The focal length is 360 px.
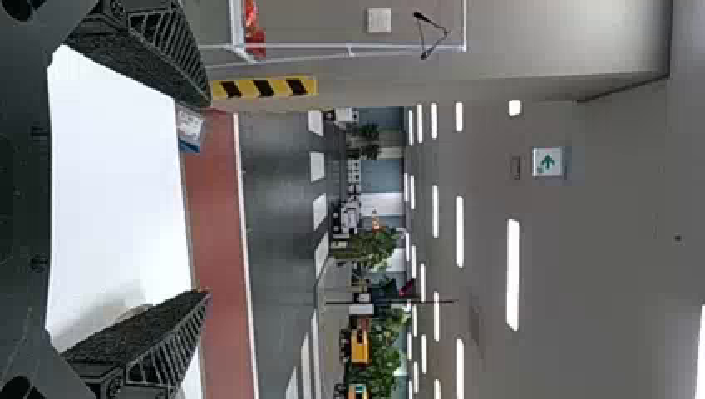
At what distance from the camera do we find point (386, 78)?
2.002 m

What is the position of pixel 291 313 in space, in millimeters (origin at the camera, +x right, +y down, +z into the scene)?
(-812, 1539, 4793)

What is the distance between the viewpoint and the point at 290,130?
5.161 m

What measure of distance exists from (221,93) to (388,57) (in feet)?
3.201

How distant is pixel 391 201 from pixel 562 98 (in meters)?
9.179

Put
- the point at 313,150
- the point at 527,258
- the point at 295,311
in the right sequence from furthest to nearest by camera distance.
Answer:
the point at 313,150 > the point at 295,311 > the point at 527,258

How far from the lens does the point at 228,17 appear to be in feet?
6.531

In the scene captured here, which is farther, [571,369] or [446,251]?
[446,251]

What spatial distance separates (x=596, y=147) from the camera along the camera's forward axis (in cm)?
256.6

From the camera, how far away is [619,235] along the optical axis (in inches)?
92.73

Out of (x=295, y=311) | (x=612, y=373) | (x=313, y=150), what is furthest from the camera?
(x=313, y=150)

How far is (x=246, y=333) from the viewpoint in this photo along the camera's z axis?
317.3cm

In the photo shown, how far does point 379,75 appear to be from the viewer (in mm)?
2002

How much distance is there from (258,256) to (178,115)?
1.937m

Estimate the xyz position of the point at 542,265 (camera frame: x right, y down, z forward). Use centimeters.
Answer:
(184.4, 65.2, 347.3)

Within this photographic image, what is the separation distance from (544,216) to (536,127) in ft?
2.876

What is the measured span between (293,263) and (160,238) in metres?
4.721

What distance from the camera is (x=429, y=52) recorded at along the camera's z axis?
165.8 cm

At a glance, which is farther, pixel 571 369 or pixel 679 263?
pixel 571 369

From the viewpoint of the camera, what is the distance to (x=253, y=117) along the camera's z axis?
3551 millimetres

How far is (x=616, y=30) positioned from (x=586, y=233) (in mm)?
1484

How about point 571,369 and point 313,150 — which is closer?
point 571,369

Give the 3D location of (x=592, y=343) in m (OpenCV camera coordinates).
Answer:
(1.818, 1.102, 2.699)
